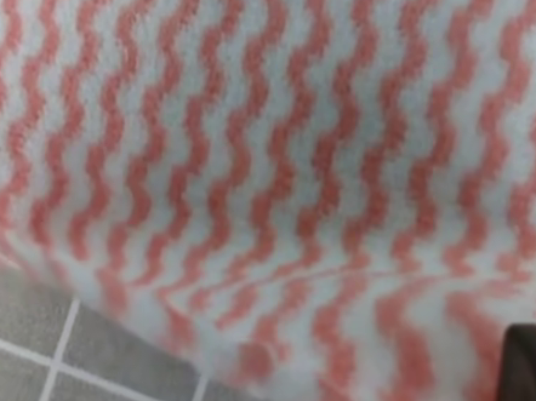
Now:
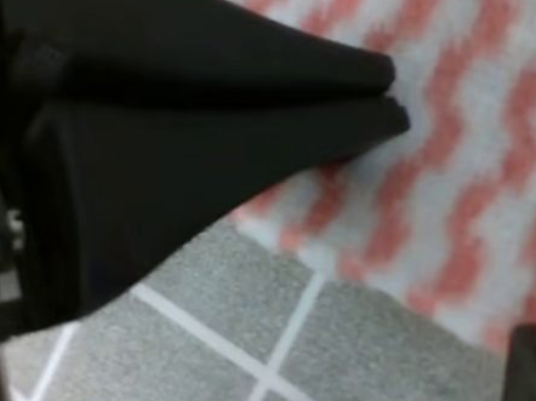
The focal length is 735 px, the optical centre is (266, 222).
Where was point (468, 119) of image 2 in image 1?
[189, 61]
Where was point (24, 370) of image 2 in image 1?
out of view
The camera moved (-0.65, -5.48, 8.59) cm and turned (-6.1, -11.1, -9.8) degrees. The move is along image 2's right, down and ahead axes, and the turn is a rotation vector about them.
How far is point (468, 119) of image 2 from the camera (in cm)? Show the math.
In image 1: (189, 61)
Lens distortion: small
Corrected for the turn = (189, 61) rotated by (6.1, 11.1, 9.8) degrees = (368, -22)
Parallax in y = -22 − 119 = -141 px
Pixels from centre = -22 − 222 = -244 px
Depth = (focal length × move down − pixels from centre × move ahead) ÷ parallax = (735 × (-5.48) − (-244) × 8.59) ÷ (-141) = (-4027.8 − (-2095.96)) ÷ (-141) = -1931.84 ÷ (-141) = 13.7 cm
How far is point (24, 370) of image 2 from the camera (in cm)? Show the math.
In image 1: out of view, so can't triangulate
Depth ≈ 17.6 cm
